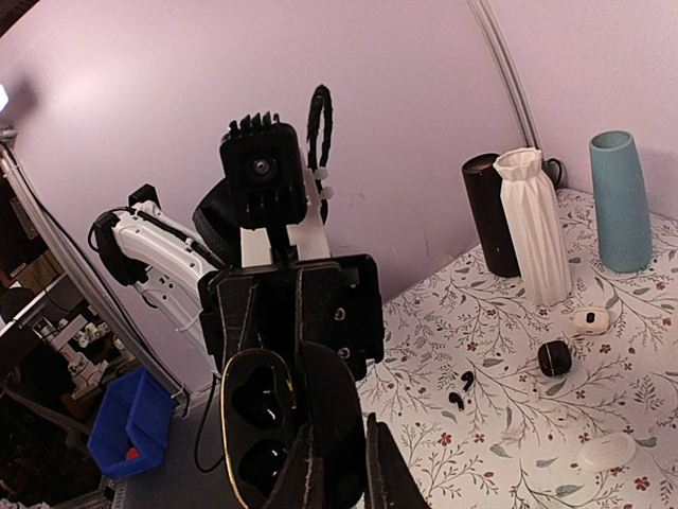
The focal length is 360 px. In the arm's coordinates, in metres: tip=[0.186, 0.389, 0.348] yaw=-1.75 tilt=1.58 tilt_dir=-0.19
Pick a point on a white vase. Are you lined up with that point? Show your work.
White vase: at (528, 195)
Where the gripper would land, going straight down: (345, 437)
Offset right in the image ~ 0.209 m
Offset up in the image ~ 0.356 m
Image right, in the arm's axes = (cos(yaw), sin(yaw)) = (cos(-1.75), sin(-1.75)) = (-0.178, -0.984)
Image up, in the arm's axes = (-sin(yaw), cos(yaw)) = (0.984, -0.178)
Move = offset right * image right + offset up * image up = 0.209 * (-0.178, -0.984) + 0.356 * (0.984, -0.178) = (0.313, -0.269) m
Target = tip + move = (0.186, 0.389) + (0.313, -0.269) = (0.499, 0.120) m
Distance to move = sqrt(0.313**2 + (-0.269)**2) = 0.413 m
Lined up (within 0.02 m)? 0.413 >= 0.02, so no
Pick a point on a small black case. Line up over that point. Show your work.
Small black case: at (554, 354)
Where the gripper would land, going straight down: (345, 437)
Offset right in the image ~ 0.156 m
Offset up in the image ~ 0.248 m
Image right, in the arm's axes = (cos(yaw), sin(yaw)) = (cos(-1.75), sin(-1.75)) = (-0.178, -0.984)
Image up, in the arm's axes = (-sin(yaw), cos(yaw)) = (0.984, -0.178)
Move = offset right * image right + offset up * image up = 0.156 * (-0.178, -0.984) + 0.248 * (0.984, -0.178) = (0.216, -0.198) m
Target = tip + move = (0.186, 0.389) + (0.216, -0.198) = (0.402, 0.191) m
Distance to move = sqrt(0.216**2 + (-0.198)**2) = 0.293 m
Lined up before moving (within 0.02 m)? 0.293 >= 0.02, so no
